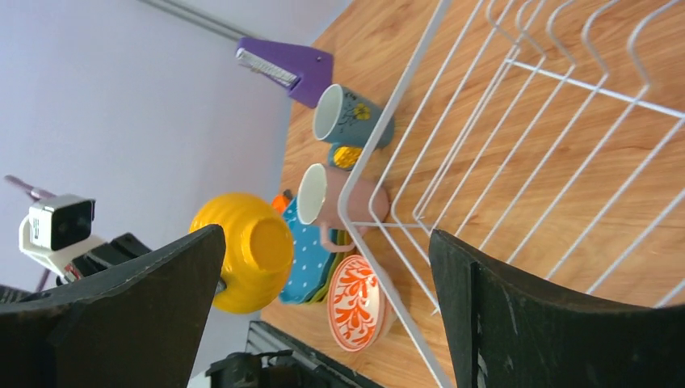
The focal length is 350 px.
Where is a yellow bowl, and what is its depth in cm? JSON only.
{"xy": [260, 250], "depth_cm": 32.7}
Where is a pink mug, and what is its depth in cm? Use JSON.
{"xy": [324, 178], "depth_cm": 44.5}
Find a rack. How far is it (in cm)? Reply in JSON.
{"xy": [540, 170], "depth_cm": 31.5}
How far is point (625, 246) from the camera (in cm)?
25.0
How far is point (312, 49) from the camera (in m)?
0.76
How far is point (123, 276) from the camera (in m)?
0.09
